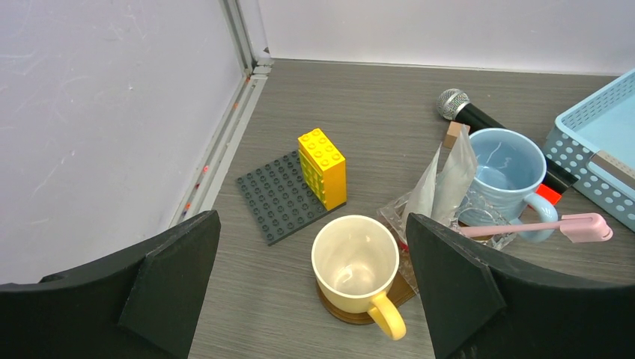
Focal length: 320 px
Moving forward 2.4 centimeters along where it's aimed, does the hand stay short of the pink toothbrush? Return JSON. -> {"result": true}
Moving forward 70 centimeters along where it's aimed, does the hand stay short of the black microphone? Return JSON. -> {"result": false}
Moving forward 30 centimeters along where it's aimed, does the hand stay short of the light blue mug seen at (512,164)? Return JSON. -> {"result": false}
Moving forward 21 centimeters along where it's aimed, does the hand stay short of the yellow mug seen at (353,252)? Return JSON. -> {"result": false}
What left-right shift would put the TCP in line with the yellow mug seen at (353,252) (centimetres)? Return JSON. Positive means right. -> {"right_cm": 4.4}
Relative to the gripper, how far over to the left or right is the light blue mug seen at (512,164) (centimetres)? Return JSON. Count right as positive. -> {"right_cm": 25.1}
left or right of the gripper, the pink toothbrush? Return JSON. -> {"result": "right"}
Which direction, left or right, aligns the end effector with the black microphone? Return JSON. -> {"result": "right"}
